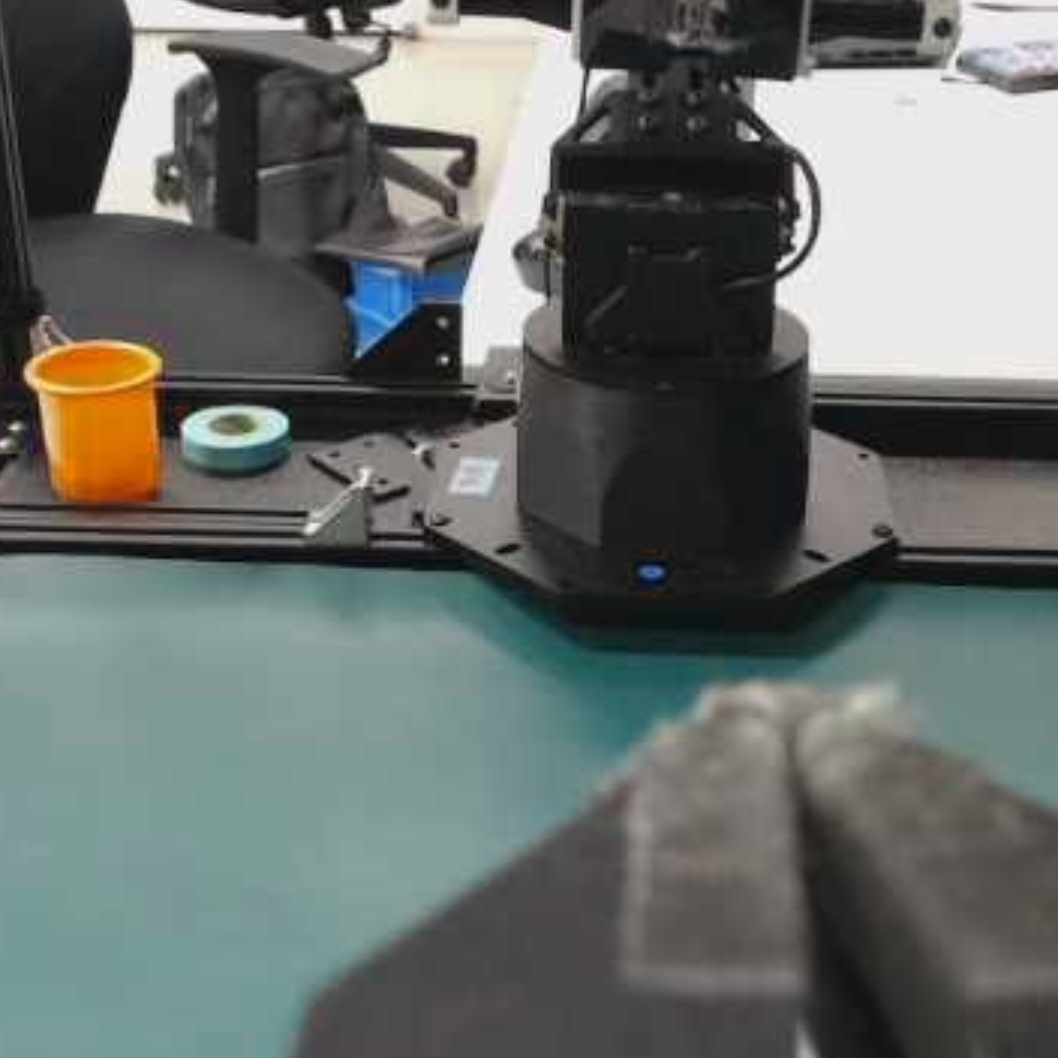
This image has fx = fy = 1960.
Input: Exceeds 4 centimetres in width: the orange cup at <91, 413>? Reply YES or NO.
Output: YES
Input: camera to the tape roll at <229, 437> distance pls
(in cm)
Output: approximately 89.9 centimetres
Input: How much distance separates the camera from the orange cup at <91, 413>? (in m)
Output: approximately 0.825 metres
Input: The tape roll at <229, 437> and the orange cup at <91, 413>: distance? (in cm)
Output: approximately 8.6 centimetres
